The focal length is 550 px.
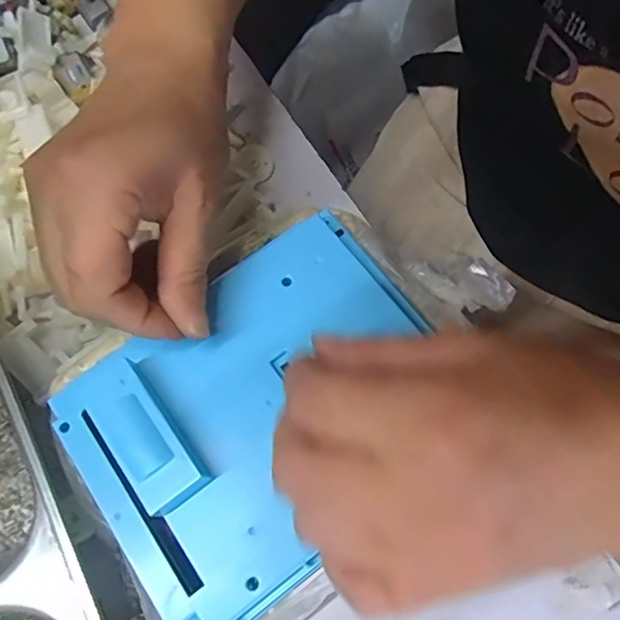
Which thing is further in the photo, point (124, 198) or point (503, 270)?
point (503, 270)

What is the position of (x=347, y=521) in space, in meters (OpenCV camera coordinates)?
(0.011, 0.062, 0.161)

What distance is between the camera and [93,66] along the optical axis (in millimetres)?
366

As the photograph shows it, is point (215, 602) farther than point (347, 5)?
No

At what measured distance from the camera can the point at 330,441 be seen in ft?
0.525

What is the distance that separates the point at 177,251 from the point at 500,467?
142 mm

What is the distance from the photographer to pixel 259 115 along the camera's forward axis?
346mm

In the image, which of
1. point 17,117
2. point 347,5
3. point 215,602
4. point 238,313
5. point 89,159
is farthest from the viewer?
point 347,5

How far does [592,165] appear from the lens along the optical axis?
9.50 inches

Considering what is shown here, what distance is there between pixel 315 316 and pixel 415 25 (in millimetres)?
588

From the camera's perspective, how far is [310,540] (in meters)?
0.176

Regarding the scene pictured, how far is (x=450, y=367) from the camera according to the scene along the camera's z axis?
0.555 feet

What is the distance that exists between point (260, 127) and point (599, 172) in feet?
0.645

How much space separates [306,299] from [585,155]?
0.138 meters

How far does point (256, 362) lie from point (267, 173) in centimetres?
14.5

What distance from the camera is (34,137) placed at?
321 mm

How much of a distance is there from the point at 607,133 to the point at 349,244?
0.117 m

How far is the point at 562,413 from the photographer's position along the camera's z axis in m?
0.148

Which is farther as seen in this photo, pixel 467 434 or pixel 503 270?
pixel 503 270

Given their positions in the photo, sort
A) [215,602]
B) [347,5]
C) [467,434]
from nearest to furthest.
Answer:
[467,434], [215,602], [347,5]

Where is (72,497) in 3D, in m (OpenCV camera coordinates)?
(-0.117, 0.093, 0.273)

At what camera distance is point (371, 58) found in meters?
0.726

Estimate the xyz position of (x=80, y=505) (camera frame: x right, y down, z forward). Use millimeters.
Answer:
(-113, 96, 272)
